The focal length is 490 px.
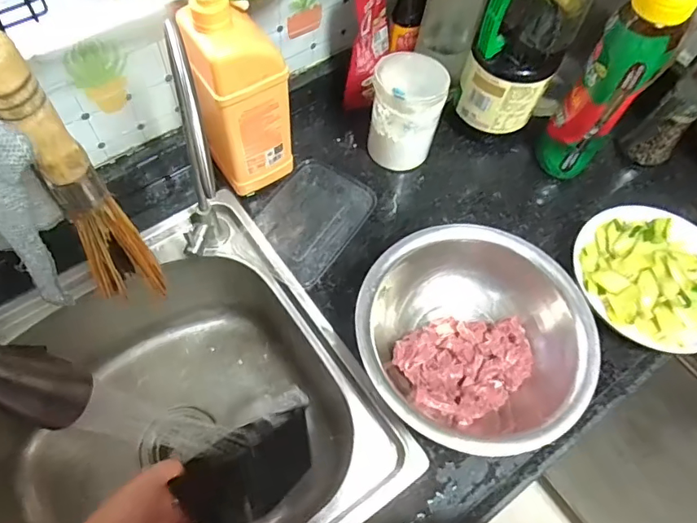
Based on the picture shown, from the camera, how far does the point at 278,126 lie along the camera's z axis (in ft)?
1.80

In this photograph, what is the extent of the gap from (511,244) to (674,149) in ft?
1.07

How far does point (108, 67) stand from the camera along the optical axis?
1.582 ft

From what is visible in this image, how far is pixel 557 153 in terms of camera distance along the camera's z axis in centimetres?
66.3

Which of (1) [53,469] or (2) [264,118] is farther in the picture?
(1) [53,469]

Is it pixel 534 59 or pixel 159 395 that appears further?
pixel 159 395

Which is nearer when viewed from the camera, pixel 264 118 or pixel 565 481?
pixel 264 118

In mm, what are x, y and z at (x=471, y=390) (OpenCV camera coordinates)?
(121, 128, 496)

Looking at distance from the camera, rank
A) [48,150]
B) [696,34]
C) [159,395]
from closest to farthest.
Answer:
[48,150]
[696,34]
[159,395]

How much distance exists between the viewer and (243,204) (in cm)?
62.3

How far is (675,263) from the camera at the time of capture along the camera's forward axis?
0.59 meters

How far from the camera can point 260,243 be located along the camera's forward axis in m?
0.59

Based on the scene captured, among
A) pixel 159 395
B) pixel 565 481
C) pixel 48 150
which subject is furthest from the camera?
pixel 565 481

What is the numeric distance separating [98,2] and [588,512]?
1272 millimetres

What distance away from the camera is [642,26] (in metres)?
0.51

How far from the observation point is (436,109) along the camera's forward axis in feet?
1.91

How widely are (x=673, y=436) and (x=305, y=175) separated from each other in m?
0.67

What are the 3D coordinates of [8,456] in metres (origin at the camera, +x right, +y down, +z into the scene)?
(-0.434, 0.249, 0.590)

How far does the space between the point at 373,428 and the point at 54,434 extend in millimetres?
431

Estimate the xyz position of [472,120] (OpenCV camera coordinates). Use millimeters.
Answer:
(162, -186, 657)

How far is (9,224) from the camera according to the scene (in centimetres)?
28.9

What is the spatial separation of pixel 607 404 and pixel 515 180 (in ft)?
0.97

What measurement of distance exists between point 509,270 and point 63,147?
433 mm
